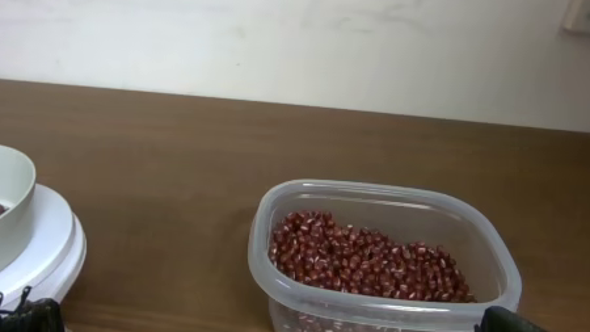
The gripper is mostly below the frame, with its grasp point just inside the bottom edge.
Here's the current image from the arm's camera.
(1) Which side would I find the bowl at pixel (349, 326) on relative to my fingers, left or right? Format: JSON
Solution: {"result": "right"}
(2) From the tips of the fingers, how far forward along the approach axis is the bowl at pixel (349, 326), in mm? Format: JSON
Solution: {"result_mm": 116}
